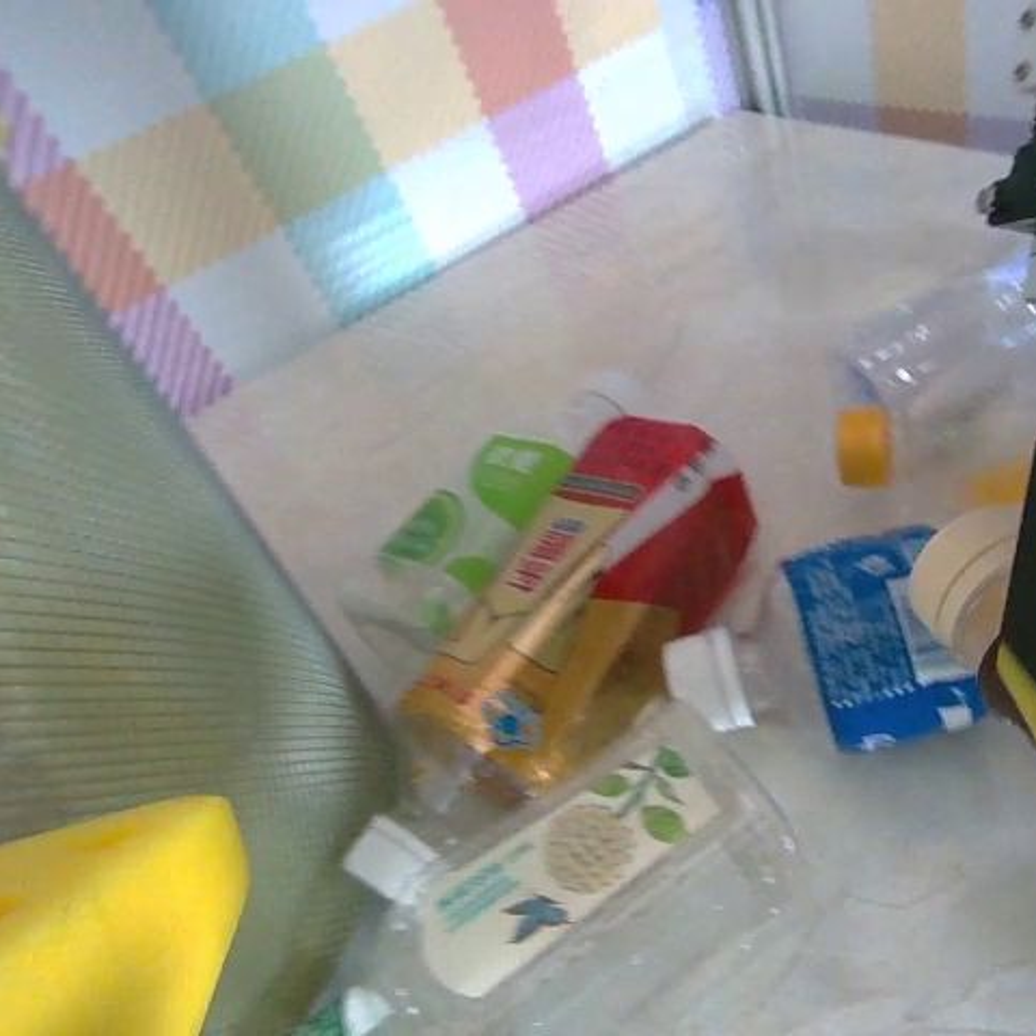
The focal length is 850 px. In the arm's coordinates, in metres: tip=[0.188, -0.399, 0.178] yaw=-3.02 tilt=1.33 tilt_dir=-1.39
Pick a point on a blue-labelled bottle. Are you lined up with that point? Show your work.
Blue-labelled bottle: at (870, 637)
Spot straight below the gripper: below the image
Error right in the image ≈ 0.038 m
Error up in the image ≈ 0.104 m
Image right, in the arm's axes = (cos(yaw), sin(yaw)) = (cos(-3.02), sin(-3.02)) = (-0.993, -0.121)
Image up, in the arm's axes = (-sin(yaw), cos(yaw)) = (0.121, -0.993)
Move = error right * image right + error up * image up = 0.038 * (-0.993, -0.121) + 0.104 * (0.121, -0.993) = (-0.025, -0.108) m
Target = tip + move = (0.188, -0.399) + (-0.025, -0.108) = (0.163, -0.507) m
Length of the move = sqrt((-0.025)^2 + (-0.108)^2) = 0.111 m
Lined up (within 0.02 m)? 0.111 >= 0.02, so no
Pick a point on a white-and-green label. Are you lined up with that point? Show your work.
White-and-green label: at (579, 864)
Spot straight below the gripper: below the image
Error right in the image ≈ -0.042 m
Error up in the image ≈ 0.054 m
Image right, in the arm's axes = (cos(yaw), sin(yaw)) = (cos(-3.02), sin(-3.02)) = (-0.993, -0.121)
Image up, in the arm's axes = (-sin(yaw), cos(yaw)) = (0.121, -0.993)
Move = error right * image right + error up * image up = -0.042 * (-0.993, -0.121) + 0.054 * (0.121, -0.993) = (0.048, -0.049) m
Target = tip + move = (0.188, -0.399) + (0.048, -0.049) = (0.236, -0.448) m
Length of the move = sqrt(0.048^2 + (-0.049)^2) = 0.069 m
Lined up (within 0.02 m)? 0.069 >= 0.02, so no
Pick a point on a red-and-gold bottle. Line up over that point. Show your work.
Red-and-gold bottle: at (590, 583)
Spot straight below the gripper: below the image
Error right in the image ≈ -0.041 m
Error up in the image ≈ 0.144 m
Image right, in the arm's axes = (cos(yaw), sin(yaw)) = (cos(-3.02), sin(-3.02)) = (-0.993, -0.121)
Image up, in the arm's axes = (-sin(yaw), cos(yaw)) = (0.121, -0.993)
Move = error right * image right + error up * image up = -0.041 * (-0.993, -0.121) + 0.144 * (0.121, -0.993) = (0.058, -0.138) m
Target = tip + move = (0.188, -0.399) + (0.058, -0.138) = (0.246, -0.537) m
Length of the move = sqrt(0.058^2 + (-0.138)^2) = 0.150 m
Lined up already (within 0.02 m)? 0.150 >= 0.02, so no
